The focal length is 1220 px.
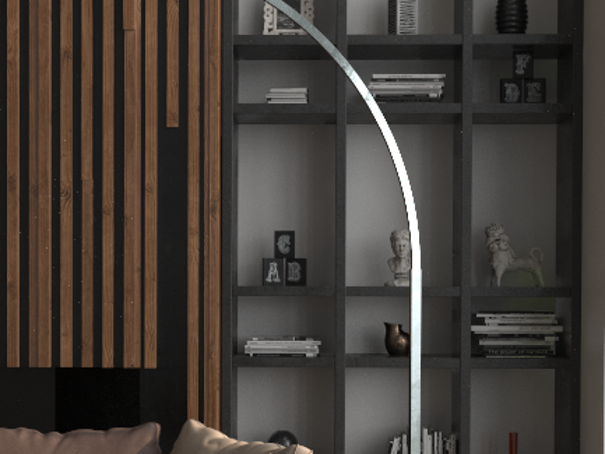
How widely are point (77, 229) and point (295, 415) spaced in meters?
1.26

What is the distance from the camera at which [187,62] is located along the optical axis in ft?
16.1

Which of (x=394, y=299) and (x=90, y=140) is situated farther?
(x=394, y=299)

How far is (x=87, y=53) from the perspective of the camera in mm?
4884

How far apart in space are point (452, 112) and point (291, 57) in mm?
772

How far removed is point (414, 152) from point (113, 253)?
140cm

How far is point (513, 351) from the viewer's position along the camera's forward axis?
16.6 feet

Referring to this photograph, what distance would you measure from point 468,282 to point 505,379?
0.57 meters

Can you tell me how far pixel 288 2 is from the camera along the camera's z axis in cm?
526

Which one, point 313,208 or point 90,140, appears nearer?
point 90,140

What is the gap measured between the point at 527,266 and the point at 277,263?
3.45 feet

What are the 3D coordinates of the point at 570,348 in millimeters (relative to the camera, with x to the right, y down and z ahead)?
(1087, 495, 4952)

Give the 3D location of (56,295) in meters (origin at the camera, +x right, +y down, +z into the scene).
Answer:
(-0.98, 0.27, 4.86)

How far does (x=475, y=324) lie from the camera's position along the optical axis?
5170 millimetres

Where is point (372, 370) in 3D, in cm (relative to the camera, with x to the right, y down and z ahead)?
(30, 63, 530)

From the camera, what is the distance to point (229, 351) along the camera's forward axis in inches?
196

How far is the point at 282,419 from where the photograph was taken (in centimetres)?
530

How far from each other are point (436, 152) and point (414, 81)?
1.26ft

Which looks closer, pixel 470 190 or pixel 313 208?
pixel 470 190

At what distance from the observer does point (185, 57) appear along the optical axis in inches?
193

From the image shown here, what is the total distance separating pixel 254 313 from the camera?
5.32 meters
